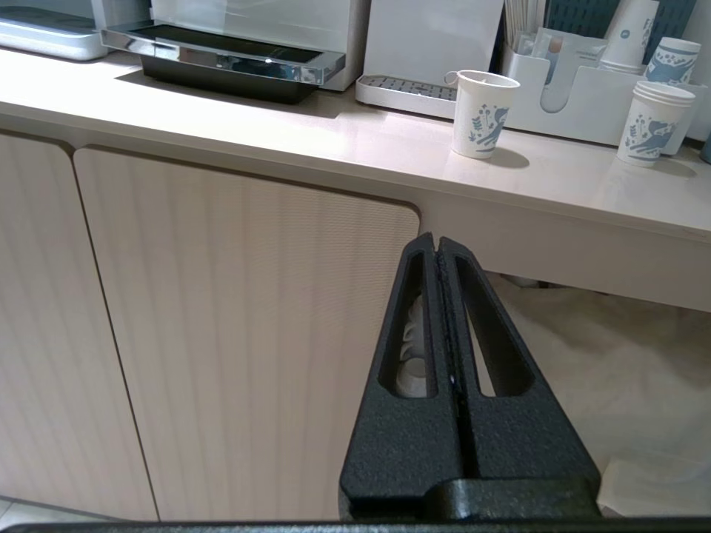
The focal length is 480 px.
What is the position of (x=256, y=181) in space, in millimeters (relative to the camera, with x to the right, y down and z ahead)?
(-109, -95, 555)

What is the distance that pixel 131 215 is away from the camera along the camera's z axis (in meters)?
0.61

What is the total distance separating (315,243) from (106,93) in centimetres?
32.7

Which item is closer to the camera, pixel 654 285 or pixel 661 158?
pixel 654 285

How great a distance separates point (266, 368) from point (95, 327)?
256 millimetres

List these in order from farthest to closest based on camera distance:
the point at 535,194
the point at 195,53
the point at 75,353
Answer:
the point at 75,353 > the point at 195,53 > the point at 535,194

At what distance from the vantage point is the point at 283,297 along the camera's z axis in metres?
0.64

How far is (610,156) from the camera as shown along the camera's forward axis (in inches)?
26.15

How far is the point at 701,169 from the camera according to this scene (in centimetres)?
67.2

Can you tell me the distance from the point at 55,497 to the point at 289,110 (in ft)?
3.12

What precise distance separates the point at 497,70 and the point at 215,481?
0.86 meters

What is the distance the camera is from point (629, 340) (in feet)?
2.51

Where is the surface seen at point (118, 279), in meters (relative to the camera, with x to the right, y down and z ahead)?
(-0.315, 0.017, 0.673)

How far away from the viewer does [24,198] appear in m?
0.63

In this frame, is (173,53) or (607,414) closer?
(173,53)

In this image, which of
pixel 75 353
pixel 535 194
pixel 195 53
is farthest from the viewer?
pixel 75 353

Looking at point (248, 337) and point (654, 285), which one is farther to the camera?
point (248, 337)

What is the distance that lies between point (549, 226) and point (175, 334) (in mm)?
525

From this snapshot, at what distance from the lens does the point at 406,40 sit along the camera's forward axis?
0.73 metres

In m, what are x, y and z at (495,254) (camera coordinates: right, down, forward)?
(0.164, -0.015, 0.560)

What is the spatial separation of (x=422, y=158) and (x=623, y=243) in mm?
246

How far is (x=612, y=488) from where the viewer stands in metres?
0.76

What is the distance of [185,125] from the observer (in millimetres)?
567
